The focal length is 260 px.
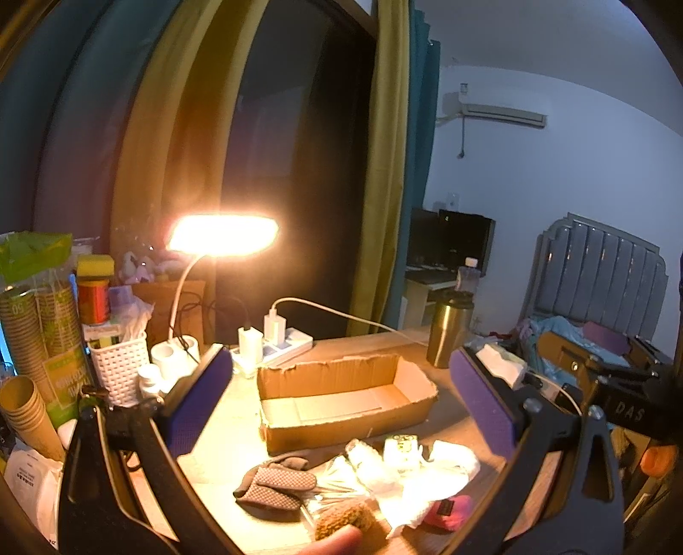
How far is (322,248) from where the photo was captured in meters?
1.077

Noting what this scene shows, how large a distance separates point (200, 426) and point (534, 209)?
7.702 ft

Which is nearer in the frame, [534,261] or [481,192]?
[534,261]

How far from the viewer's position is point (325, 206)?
1.067 meters

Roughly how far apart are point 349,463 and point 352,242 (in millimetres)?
928

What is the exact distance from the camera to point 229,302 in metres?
0.767

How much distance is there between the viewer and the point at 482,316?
200.3cm

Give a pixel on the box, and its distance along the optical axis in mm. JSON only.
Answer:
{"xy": [346, 401], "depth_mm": 410}

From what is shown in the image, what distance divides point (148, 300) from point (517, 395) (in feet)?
1.578

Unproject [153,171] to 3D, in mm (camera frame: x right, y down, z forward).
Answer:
(-373, -210, 397)

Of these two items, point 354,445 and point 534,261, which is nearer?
point 354,445

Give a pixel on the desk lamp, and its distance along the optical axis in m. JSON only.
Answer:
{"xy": [222, 235], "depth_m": 0.257}

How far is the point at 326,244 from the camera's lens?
1.083m

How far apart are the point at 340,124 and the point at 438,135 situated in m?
1.378

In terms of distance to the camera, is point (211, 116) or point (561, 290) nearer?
point (211, 116)

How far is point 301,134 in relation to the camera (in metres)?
1.032

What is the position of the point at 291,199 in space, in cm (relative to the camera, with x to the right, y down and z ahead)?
(-18.8, -30.6, 99.6)

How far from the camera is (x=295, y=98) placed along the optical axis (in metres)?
0.967

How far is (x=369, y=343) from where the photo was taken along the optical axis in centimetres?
64.0
